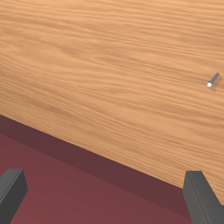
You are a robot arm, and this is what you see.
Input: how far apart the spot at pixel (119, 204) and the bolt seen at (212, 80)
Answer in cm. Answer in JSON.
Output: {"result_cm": 54.5}
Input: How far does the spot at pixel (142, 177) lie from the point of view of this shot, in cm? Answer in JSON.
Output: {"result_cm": 83.4}
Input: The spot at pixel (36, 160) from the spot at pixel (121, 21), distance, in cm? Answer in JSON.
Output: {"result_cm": 69.9}
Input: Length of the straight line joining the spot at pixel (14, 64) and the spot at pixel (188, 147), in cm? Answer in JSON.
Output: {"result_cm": 47.4}
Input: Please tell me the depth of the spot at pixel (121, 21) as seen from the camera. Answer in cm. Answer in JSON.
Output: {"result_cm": 38.1}
